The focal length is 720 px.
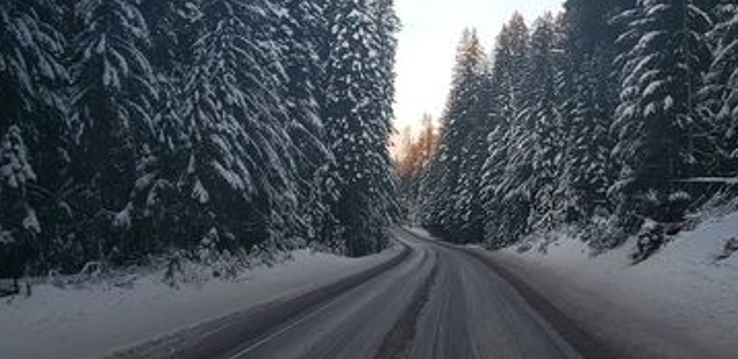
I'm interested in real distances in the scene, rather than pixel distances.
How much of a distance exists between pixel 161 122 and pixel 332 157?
16.0 m

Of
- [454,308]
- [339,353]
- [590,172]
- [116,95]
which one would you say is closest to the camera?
[339,353]

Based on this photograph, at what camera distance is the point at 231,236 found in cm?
2483

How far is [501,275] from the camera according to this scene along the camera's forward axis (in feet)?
88.8

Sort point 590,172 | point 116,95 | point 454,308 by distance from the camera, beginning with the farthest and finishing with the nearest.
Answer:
point 590,172 > point 116,95 > point 454,308

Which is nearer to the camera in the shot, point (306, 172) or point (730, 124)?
point (730, 124)

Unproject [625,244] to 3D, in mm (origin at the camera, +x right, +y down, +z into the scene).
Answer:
(9228, 2342, 25120)

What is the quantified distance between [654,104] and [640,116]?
2.53 ft

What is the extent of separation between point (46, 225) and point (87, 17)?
5.52 meters

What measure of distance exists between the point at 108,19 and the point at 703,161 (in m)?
18.0

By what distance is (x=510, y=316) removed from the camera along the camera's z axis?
14.9 m

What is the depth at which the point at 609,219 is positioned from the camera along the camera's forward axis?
28.3 metres

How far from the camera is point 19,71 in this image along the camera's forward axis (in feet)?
50.5

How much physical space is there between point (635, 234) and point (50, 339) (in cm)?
1883

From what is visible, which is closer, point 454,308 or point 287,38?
point 454,308

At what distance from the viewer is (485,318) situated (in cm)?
1469

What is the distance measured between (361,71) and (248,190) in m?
18.1

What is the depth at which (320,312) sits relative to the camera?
1666 centimetres

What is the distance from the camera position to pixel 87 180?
21.0m

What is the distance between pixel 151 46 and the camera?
21676mm

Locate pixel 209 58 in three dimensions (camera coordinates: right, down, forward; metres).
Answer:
(-5.11, -3.92, 23.60)

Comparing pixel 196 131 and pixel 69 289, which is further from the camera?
pixel 196 131

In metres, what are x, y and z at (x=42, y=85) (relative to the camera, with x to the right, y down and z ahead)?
(-7.17, -2.10, 16.56)
